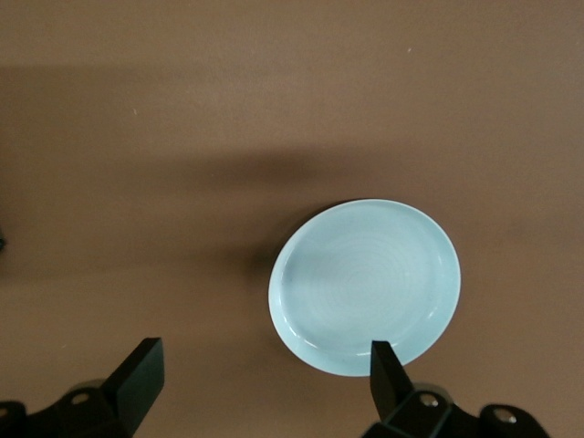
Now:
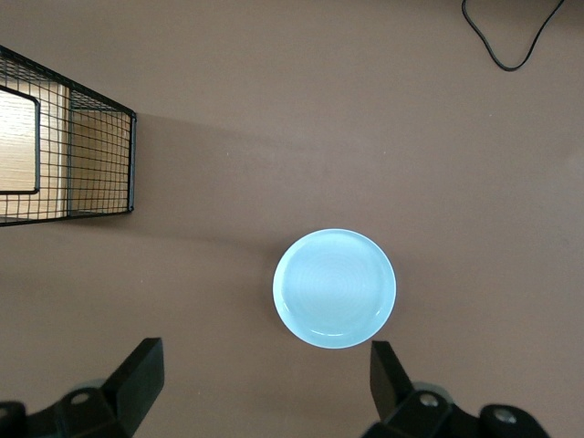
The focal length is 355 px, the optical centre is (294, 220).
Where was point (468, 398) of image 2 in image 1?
[568, 383]
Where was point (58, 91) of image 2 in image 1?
out of view
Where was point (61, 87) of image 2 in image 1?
out of view
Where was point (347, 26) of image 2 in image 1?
out of view
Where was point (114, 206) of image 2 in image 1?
out of view
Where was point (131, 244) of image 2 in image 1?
[25, 296]
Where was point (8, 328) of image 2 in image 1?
out of view
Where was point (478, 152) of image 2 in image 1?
[573, 13]
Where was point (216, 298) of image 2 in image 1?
[188, 342]
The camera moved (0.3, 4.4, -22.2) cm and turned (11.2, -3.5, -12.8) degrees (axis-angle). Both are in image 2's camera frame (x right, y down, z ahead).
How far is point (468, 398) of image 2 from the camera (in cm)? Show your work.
Match in image 1: (568, 383)
Lens distortion: small
Without the rotation = (568, 383) rotated by (-11.2, 3.5, 12.8) degrees = (587, 563)
Shift in y = 563 − 398 = 165 px
Pixels from centre = 563 − 220 = 343 px
Depth = (focal length × move down − pixels from centre × move ahead) / shift = (355 × 4.4 − 343 × (-22.2)) / 165 = (1562 − (-7614.6)) / 165 = 9176.6 / 165 = 55.6 cm
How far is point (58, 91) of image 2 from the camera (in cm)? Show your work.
Match in image 1: out of view, so can't triangulate
Estimated depth ≈ 38.6 cm
